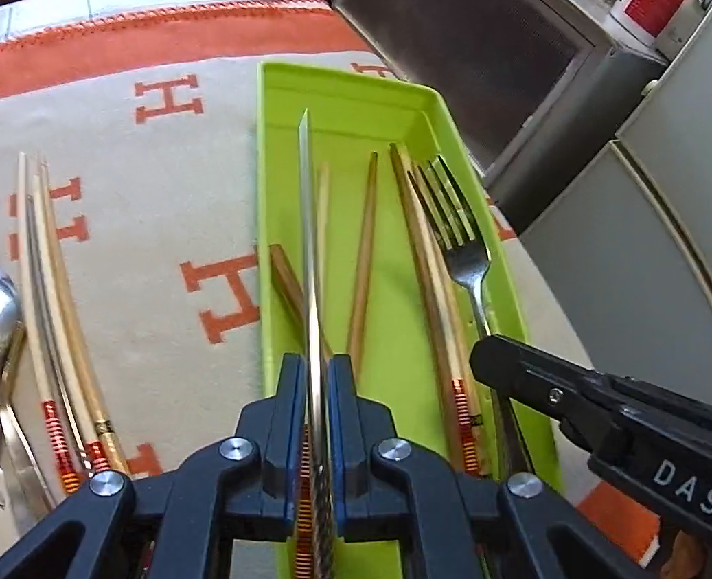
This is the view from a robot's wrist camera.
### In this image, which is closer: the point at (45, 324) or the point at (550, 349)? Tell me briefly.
The point at (45, 324) is nearer the lens.

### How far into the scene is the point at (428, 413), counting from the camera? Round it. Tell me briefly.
Depth: 20 centimetres.

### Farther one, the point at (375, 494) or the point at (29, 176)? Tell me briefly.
It's the point at (29, 176).

